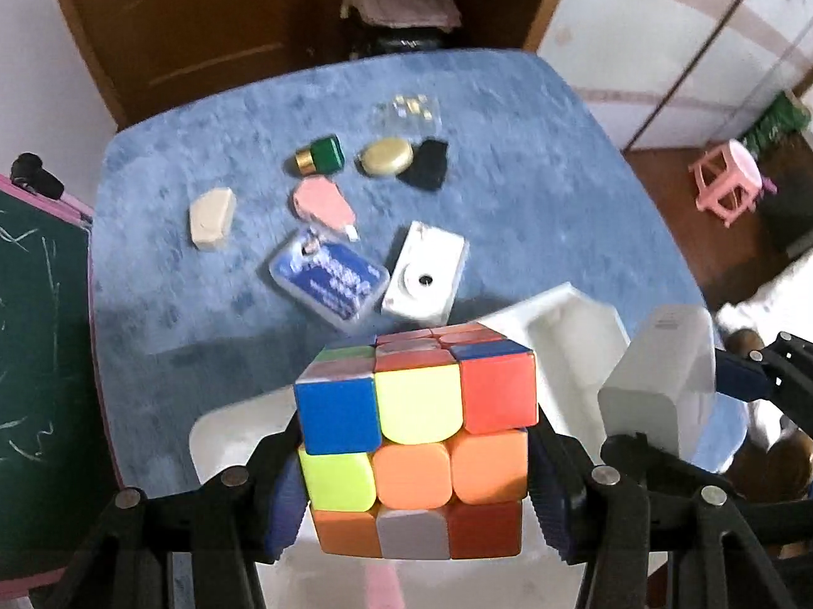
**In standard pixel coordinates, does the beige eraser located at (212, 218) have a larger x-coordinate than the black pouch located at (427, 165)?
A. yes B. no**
B.

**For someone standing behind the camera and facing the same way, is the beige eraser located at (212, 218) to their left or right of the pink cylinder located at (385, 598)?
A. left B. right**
A.

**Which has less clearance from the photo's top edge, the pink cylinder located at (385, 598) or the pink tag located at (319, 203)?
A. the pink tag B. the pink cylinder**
A.

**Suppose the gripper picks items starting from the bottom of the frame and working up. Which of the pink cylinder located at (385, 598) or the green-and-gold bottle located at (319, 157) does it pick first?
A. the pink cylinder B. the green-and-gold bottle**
A.

